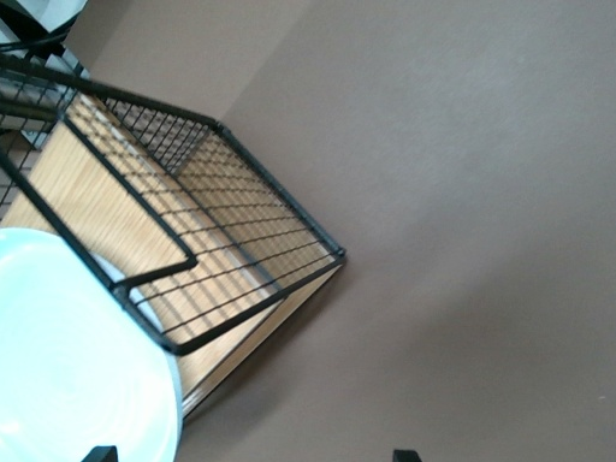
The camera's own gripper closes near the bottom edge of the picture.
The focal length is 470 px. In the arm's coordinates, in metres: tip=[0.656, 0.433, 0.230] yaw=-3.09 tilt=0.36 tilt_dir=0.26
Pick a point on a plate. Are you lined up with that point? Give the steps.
Plate: at (36, 373)
Where the gripper would land: (374, 312)
Error right in the picture ≈ -0.179 m
Error up in the picture ≈ -0.013 m
Picture right, in the arm's axes = (cos(yaw), sin(yaw)) = (cos(-3.09), sin(-3.09)) = (-0.999, -0.052)
Picture up, in the arm's axes = (-sin(yaw), cos(yaw)) = (0.052, -0.999)
Move = error right × picture right + error up × picture up = -0.179 × (-0.999, -0.052) + (-0.013) × (0.052, -0.999) = (0.178, 0.022) m
Target = tip + move = (0.656, 0.433) + (0.178, 0.022) = (0.834, 0.455) m
Length of the move = √(0.178² + 0.022²) = 0.179 m
Lined up (within 0.02 m)? 0.179 ≥ 0.02, so no
